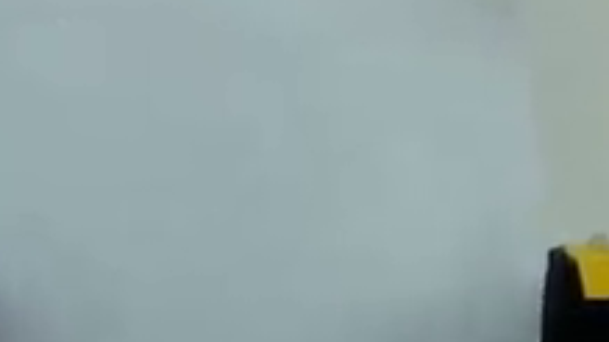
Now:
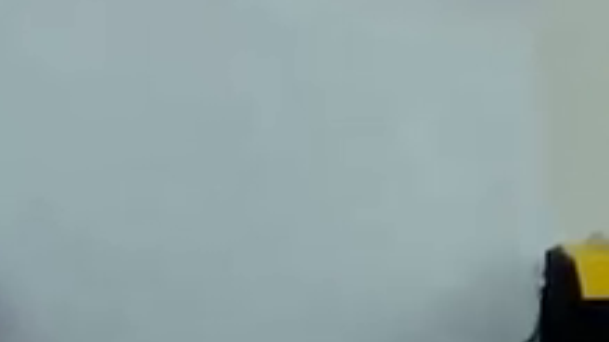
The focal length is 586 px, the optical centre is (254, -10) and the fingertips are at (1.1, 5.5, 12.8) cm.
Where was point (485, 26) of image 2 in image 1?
[467, 62]
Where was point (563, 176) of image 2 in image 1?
[546, 206]
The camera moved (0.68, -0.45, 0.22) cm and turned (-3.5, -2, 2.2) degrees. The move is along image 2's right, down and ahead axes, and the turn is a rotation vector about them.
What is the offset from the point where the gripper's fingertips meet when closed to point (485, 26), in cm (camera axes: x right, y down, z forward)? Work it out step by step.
Same point in image 1: (467, 62)
Lens distortion: too large to triangulate
Estimated depth ≈ 21.4 cm
Right of the camera ≈ 8.9 cm
Down from the camera ≈ 1.4 cm
From the fingertips = (right, down, depth) - fingertips = (8.9, 1.4, 21.4) - (1.1, 5.5, 12.8) = (7.8, -4.1, 8.6) cm
Between the fingers? no
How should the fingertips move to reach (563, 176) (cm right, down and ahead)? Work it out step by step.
Same point in image 1: (546, 206)
Lens distortion: too large to triangulate
Estimated depth ≈ 14.3 cm
Right of the camera ≈ 8.7 cm
Down from the camera ≈ 5.3 cm
From the fingertips = (right, down, depth) - fingertips = (8.7, 5.3, 14.3) - (1.1, 5.5, 12.8) = (7.6, -0.2, 1.5) cm
Between the fingers? no
